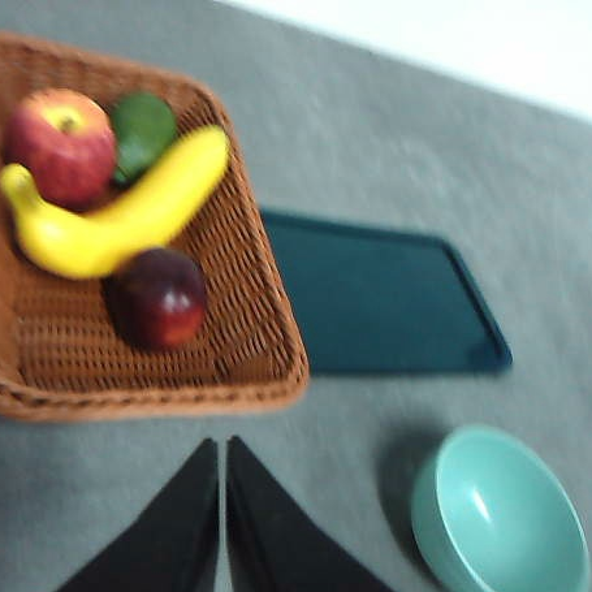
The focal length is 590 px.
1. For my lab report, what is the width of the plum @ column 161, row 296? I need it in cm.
6.3 centimetres
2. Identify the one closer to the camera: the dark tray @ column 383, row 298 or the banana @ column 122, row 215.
The banana
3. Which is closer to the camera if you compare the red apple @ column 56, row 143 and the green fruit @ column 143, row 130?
The red apple
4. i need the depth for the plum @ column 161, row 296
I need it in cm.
34.0 centimetres
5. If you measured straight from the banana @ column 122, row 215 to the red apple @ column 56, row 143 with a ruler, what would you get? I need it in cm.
5.8 centimetres
